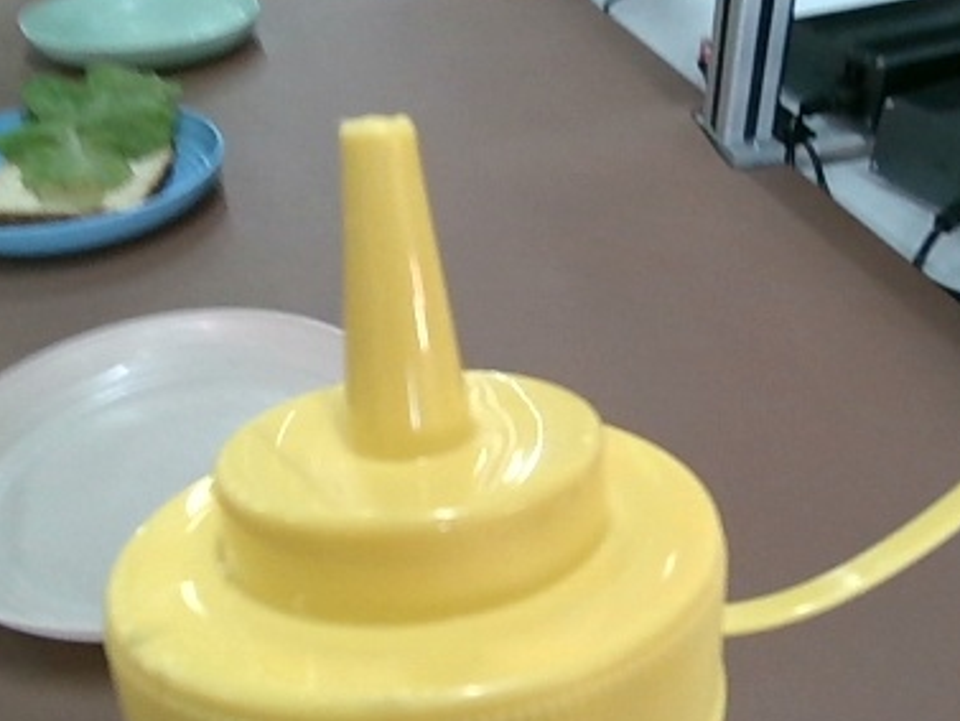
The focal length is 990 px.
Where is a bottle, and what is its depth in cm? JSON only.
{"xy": [416, 650], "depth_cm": 7.6}
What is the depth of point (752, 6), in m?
0.649
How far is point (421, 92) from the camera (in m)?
0.775
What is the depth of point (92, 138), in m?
0.612
